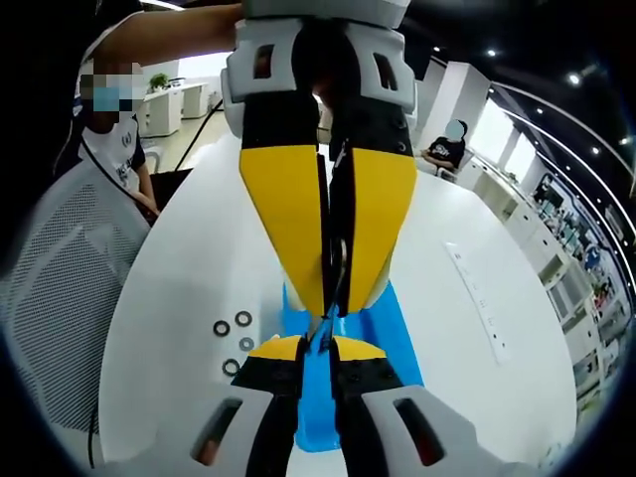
- the container located at 397,319 camera range (centimeters): 20
- the spot at pixel 448,263 → the container located at 397,319 length (centimeters): 25
- closer to viewer the spot at pixel 491,174 vs the spot at pixel 424,353: spot at pixel 424,353
- the spot at pixel 276,291 camera range (centimeters): 25
- camera range to the spot at pixel 294,365 (centimeters): 7
- Distance (the spot at pixel 491,174, the spot at pixel 424,330) (centimeters): 327
- dist the spot at pixel 213,240 to the spot at pixel 294,365 (centimeters): 25
- the spot at pixel 448,263 z-depth (centimeters): 37
